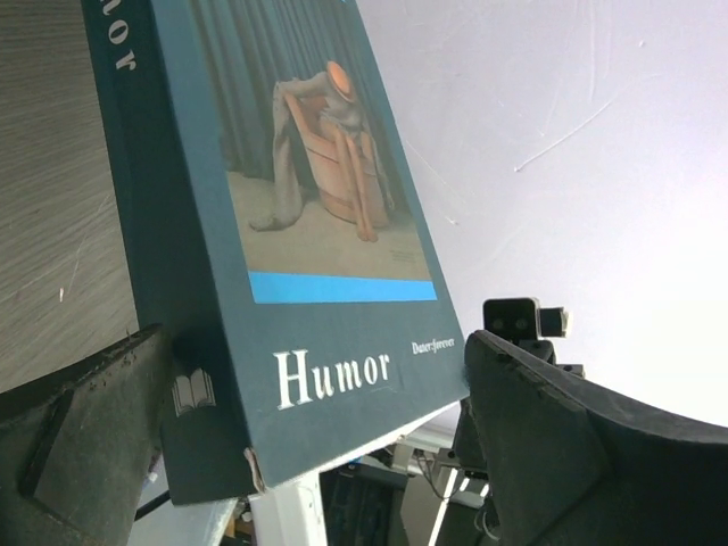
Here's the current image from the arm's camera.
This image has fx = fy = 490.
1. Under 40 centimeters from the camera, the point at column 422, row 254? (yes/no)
Yes
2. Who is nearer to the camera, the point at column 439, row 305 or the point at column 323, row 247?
The point at column 323, row 247
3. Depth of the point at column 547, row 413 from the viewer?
9.6 centimeters
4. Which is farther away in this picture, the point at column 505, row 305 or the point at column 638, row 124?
The point at column 638, row 124
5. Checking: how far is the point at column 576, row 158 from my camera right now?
58.0 centimeters
